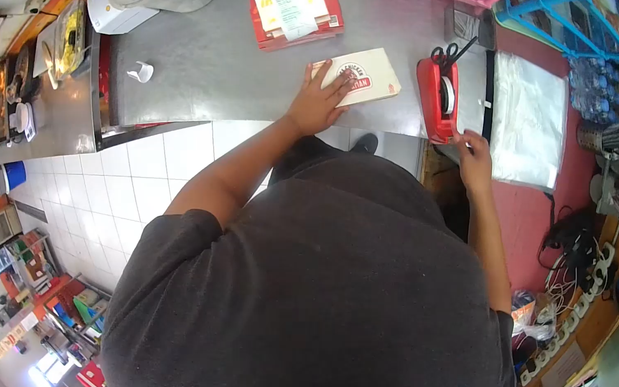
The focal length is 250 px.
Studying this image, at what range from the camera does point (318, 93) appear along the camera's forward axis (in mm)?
496

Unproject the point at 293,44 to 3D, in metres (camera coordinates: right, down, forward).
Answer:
(-0.029, -0.347, 0.514)

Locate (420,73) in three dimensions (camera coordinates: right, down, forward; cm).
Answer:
(26.5, -27.8, 50.1)

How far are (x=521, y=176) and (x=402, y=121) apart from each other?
0.376 meters

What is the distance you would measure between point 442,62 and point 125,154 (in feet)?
6.554

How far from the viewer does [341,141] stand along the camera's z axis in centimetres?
129.3

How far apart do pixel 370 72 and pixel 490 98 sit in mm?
323

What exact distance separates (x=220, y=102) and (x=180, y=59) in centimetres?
19.3

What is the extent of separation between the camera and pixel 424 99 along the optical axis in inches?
20.41

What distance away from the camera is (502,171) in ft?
1.657

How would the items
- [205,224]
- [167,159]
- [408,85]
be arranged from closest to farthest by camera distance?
1. [205,224]
2. [408,85]
3. [167,159]

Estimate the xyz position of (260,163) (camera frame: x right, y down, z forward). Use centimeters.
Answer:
(-8.3, -5.1, 42.1)

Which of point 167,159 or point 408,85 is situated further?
point 167,159

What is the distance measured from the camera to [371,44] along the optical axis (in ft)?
1.715

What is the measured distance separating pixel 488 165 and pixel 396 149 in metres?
0.944

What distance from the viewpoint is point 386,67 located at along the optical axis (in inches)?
18.58

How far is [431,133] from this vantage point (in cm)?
53.5

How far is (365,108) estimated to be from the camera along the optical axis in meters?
0.567

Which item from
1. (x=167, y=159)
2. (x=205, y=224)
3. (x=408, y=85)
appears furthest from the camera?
(x=167, y=159)

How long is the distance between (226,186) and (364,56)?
0.391 meters

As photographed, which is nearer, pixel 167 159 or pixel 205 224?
pixel 205 224

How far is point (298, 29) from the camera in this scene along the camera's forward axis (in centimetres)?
34.8
